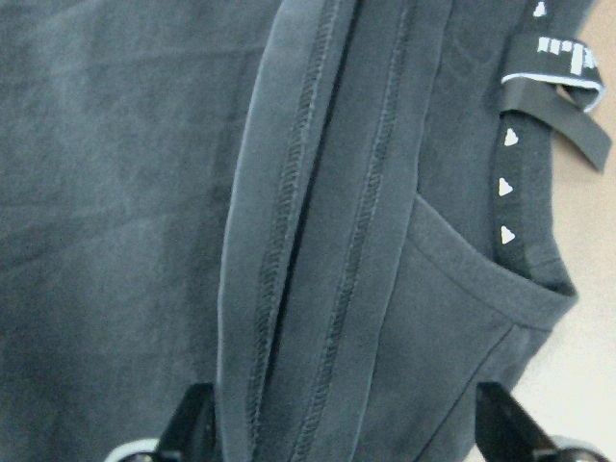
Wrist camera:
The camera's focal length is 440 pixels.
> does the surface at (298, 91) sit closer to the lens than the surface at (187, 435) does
No
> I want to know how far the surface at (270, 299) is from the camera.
Roughly 15.7 cm
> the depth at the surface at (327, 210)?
Roughly 16.7 cm
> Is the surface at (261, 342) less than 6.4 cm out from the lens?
No
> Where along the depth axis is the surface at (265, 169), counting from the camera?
Roughly 16.3 cm
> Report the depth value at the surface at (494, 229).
Roughly 17.0 cm
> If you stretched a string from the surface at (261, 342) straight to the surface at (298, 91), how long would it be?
Roughly 9.3 cm
